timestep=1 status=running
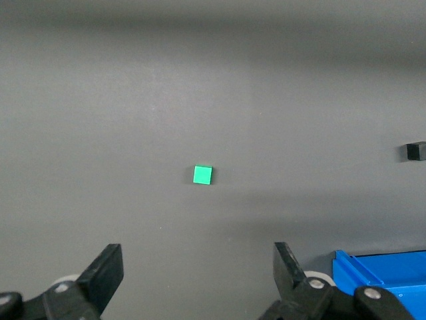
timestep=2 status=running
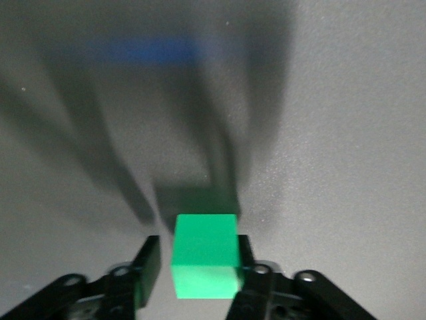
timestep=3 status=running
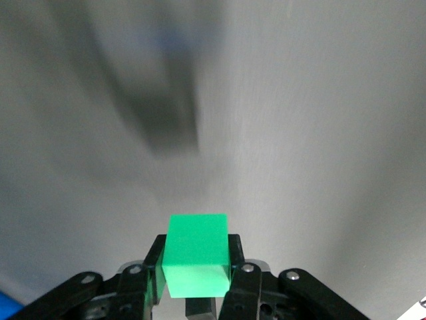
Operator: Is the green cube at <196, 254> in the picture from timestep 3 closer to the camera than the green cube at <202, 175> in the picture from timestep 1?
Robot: yes
